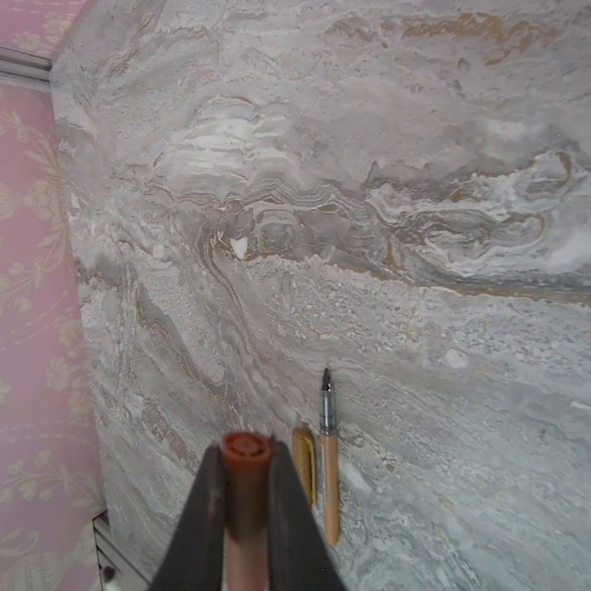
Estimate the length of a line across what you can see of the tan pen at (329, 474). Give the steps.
True span ≈ 12.5 cm
Opposite edges: (327, 369), (331, 546)
Apparent span = sqrt((331 - 327)^2 + (546 - 369)^2) = 177 px
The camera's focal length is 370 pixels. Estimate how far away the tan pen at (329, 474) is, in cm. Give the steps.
Distance = focal length * true span / apparent span = 370 * 12.5 / 177 = 26.1 cm
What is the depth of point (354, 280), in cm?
24.5
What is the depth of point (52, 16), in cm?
53.7
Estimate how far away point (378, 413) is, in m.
0.24
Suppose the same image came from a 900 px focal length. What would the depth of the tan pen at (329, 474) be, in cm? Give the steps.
Distance = focal length * true span / apparent span = 900 * 12.5 / 177 = 63.6 cm
